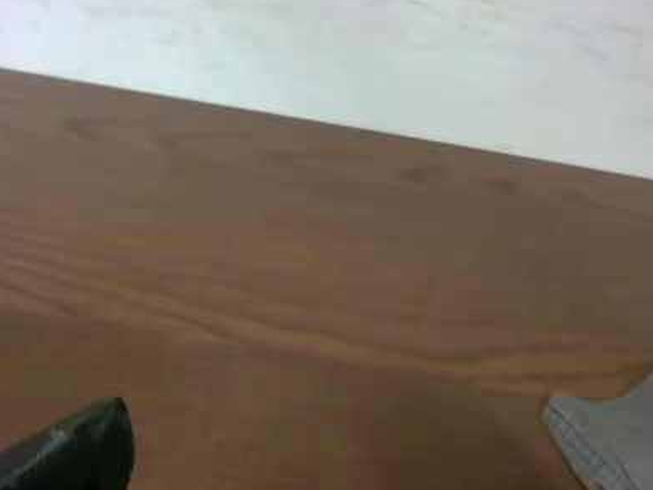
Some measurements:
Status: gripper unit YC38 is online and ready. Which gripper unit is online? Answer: Gripper unit YC38 is online.
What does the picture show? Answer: It shows a mostly bare brown wood-grain surface next to a pale area, with a dark piece and a grey piece at the bottom corners.
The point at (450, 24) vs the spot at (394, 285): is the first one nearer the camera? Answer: No
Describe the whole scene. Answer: A brown surface with a wood-grain pattern fills most of the view, with a pale, faintly marked surface beyond its edge. A dark, worn-looking piece pokes in at the lower left, and a grey piece with a stitched-looking edge shows at the lower right.
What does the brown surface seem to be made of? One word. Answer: Wood
